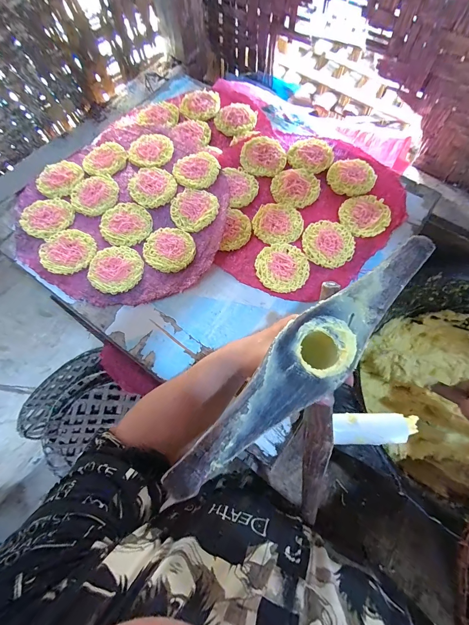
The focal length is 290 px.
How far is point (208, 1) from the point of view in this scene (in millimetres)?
715

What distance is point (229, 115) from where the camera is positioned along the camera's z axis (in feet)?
1.85

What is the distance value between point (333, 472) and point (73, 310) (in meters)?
0.54

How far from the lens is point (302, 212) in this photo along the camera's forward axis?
19.27 inches

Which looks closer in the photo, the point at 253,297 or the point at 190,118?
the point at 253,297

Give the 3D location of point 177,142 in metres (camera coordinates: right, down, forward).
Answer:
(-0.105, -0.311, 0.539)

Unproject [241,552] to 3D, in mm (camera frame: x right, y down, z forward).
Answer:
(6, 208, 254)

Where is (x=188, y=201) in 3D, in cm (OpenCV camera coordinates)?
(-7.5, -18.2, 48.1)

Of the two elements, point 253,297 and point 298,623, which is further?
point 253,297

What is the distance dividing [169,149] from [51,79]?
1.262 ft

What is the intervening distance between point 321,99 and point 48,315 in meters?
0.95

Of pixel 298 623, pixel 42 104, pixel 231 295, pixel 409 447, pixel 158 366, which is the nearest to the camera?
pixel 298 623

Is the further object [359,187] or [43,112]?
[43,112]

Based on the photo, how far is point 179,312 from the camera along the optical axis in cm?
42.2

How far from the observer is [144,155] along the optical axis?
0.52 m

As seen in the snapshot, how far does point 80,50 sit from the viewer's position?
0.66 meters

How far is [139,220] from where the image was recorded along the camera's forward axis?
47.7 cm

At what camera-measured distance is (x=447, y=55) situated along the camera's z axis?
0.54 m

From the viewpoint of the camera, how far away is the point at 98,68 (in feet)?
2.29

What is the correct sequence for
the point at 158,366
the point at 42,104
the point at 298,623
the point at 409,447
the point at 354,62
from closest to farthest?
the point at 298,623, the point at 158,366, the point at 409,447, the point at 42,104, the point at 354,62

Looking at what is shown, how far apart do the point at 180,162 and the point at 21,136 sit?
17.39 inches

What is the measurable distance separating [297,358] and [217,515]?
0.615ft

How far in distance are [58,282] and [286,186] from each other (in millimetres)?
396
